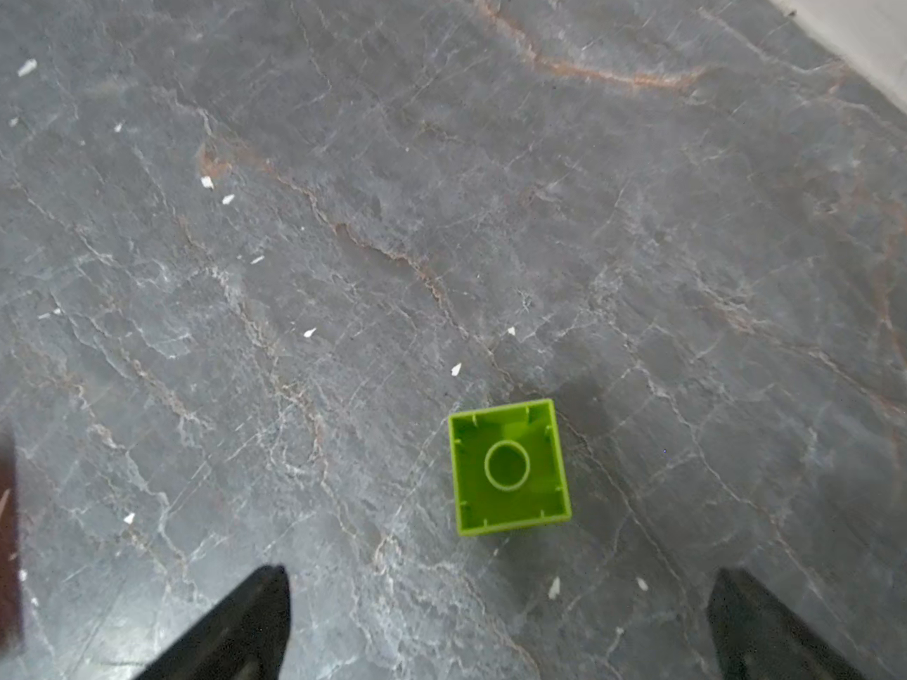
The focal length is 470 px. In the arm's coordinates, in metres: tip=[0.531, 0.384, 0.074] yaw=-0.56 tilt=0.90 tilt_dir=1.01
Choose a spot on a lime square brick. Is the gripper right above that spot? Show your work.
Lime square brick: pixel (508, 465)
Where the gripper would land: (511, 577)
Error right in the picture ≈ -0.002 m
Error up in the picture ≈ 0.027 m
Picture right, in the arm's axes = (cos(yaw), sin(yaw)) = (cos(-0.56), sin(-0.56)) = (0.847, -0.531)
Picture up, in the arm's axes = (-sin(yaw), cos(yaw)) = (0.531, 0.847)
Move = error right × picture right + error up × picture up = -0.002 × (0.847, -0.531) + 0.027 × (0.531, 0.847) = (0.013, 0.024) m
New position = tip + move = (0.531, 0.384) + (0.013, 0.024) = (0.544, 0.408) m
Distance to move = √(0.013² + 0.024²) = 0.027 m
Lined up (within 0.02 m)? 0.027 ≥ 0.02, so no
